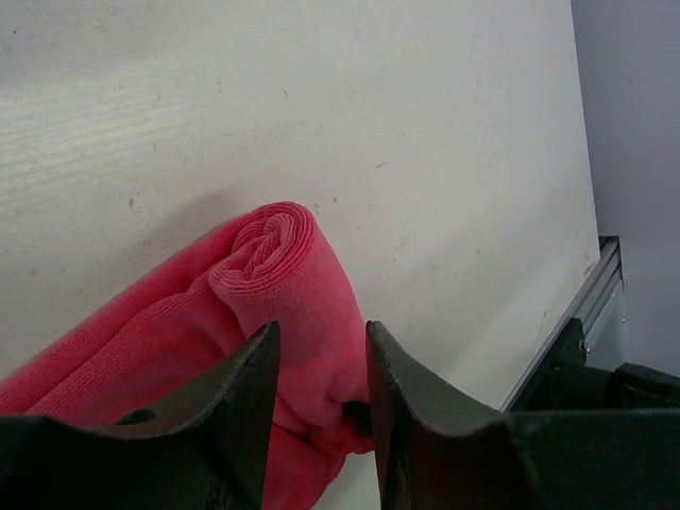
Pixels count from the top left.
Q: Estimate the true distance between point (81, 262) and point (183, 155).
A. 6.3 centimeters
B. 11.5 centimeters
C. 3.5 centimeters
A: A
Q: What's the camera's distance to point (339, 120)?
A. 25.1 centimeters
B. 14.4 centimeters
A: A
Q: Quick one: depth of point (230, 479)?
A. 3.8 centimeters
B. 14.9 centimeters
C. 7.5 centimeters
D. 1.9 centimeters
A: C
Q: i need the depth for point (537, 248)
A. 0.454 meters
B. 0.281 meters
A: A
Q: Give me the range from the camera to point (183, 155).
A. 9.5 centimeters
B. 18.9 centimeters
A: B
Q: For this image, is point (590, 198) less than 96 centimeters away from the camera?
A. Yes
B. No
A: A
